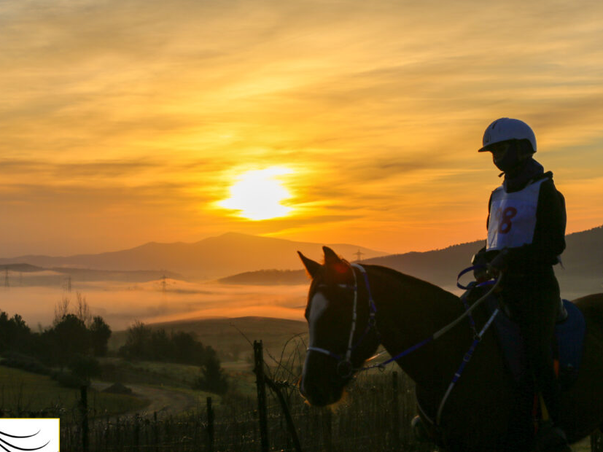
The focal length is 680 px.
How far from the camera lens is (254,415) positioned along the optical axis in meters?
11.6

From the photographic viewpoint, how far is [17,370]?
50387 mm

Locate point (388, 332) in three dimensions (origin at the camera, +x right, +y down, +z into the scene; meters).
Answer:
(0.70, 0.85, 5.40)

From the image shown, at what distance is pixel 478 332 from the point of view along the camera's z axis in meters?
5.65

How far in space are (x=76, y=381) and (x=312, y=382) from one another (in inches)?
1769

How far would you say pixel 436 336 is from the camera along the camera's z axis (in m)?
5.43

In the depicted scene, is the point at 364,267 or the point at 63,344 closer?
the point at 364,267

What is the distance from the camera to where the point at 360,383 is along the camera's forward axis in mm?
14167

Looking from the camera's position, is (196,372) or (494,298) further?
(196,372)

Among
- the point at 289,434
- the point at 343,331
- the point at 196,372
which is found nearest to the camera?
the point at 343,331

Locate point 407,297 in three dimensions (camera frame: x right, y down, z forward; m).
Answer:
(0.87, 0.59, 5.54)

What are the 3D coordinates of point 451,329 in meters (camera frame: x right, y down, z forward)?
(1.25, 0.86, 5.62)

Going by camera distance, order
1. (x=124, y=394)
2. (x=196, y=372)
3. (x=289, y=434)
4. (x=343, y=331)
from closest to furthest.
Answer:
(x=343, y=331)
(x=289, y=434)
(x=124, y=394)
(x=196, y=372)

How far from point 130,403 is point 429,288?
130ft

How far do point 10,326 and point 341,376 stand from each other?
257 feet

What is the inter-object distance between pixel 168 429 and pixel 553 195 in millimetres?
10048

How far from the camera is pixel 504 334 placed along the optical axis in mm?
5681

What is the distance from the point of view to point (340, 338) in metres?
5.04

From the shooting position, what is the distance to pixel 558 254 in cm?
574

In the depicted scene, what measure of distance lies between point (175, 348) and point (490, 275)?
251 feet

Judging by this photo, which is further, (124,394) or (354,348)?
(124,394)

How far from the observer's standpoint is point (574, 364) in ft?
19.9

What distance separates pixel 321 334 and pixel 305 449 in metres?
6.28
